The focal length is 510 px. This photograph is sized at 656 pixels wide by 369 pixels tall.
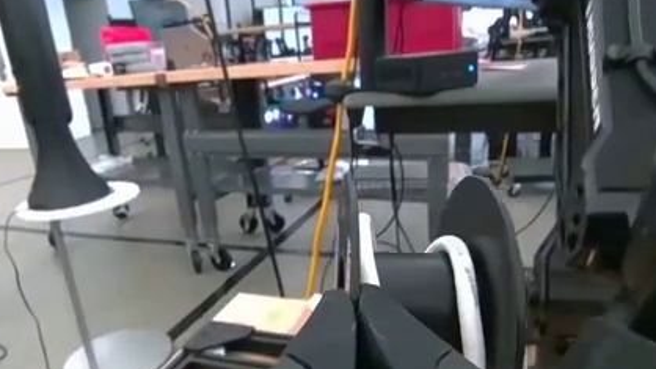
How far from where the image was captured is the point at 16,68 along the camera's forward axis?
4.871 ft

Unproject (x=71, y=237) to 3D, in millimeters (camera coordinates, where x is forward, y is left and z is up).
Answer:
(3126, 1630, -339)

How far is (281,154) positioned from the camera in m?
2.224

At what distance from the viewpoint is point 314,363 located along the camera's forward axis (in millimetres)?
68

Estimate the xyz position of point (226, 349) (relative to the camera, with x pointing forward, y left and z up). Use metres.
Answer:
(0.538, 0.111, -0.180)

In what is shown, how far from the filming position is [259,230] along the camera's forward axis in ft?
9.892

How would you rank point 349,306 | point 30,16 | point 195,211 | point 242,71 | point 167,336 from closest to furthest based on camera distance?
point 349,306 → point 30,16 → point 167,336 → point 242,71 → point 195,211

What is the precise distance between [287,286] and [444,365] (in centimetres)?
233.7

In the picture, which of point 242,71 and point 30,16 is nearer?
point 30,16

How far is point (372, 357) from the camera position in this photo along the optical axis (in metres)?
0.079

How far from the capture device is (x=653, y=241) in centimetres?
17.9

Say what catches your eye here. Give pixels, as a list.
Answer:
- short white stretch [363,253]

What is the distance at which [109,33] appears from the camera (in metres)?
2.823

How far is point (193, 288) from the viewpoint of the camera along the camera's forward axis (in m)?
2.367

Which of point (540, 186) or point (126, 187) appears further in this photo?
point (540, 186)

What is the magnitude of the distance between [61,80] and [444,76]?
128.3 centimetres

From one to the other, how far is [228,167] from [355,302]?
8.456 feet

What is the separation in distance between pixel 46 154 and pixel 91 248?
154.1 centimetres
